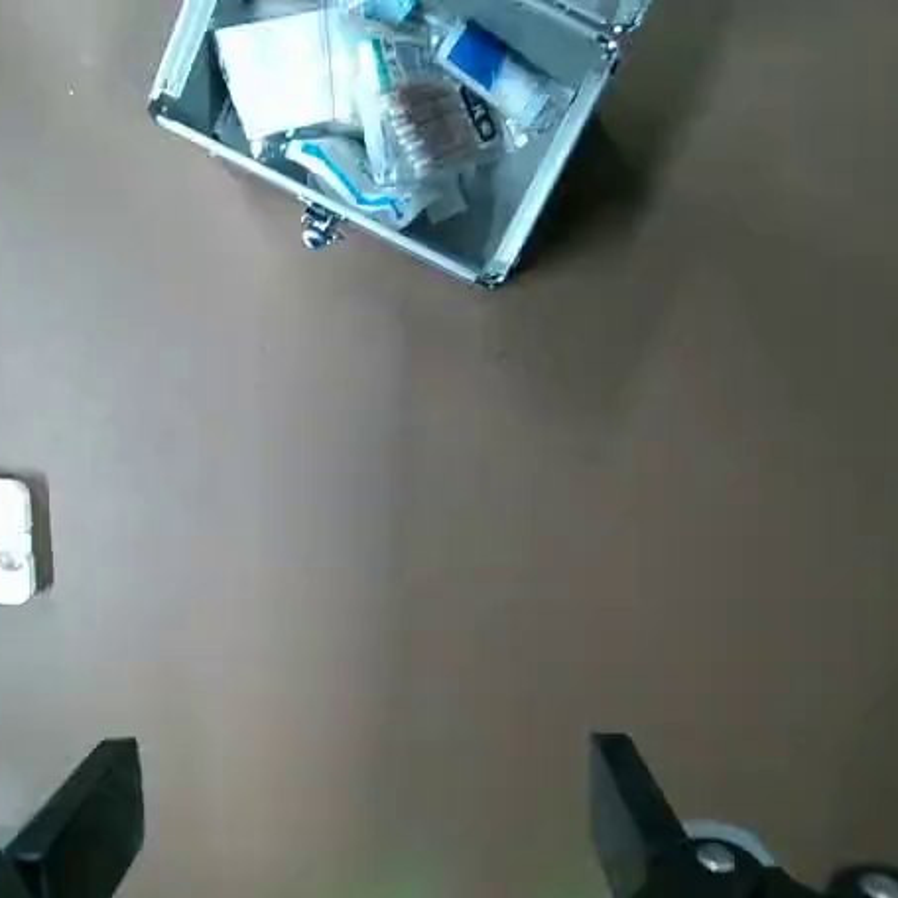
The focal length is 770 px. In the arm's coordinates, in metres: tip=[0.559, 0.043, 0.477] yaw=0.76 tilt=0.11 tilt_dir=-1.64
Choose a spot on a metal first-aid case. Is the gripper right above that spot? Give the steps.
Metal first-aid case: pixel (576, 40)
Where the gripper would land: (451, 434)
Error right in the image ~ 0.078 m
Error up in the image ~ 0.254 m
Image right, in the arm's axes = (cos(yaw), sin(yaw)) = (cos(0.76), sin(0.76)) = (0.725, 0.689)
Image up, in the arm's axes = (-sin(yaw), cos(yaw)) = (-0.689, 0.725)
Move = error right * image right + error up * image up = 0.078 * (0.725, 0.689) + 0.254 * (-0.689, 0.725) = (-0.118, 0.238) m
Target = tip + move = (0.559, 0.043) + (-0.118, 0.238) = (0.441, 0.281) m
Distance to move = sqrt((-0.118)**2 + 0.238**2) = 0.266 m
Lined up (within 0.02 m)? 0.266 >= 0.02, so no
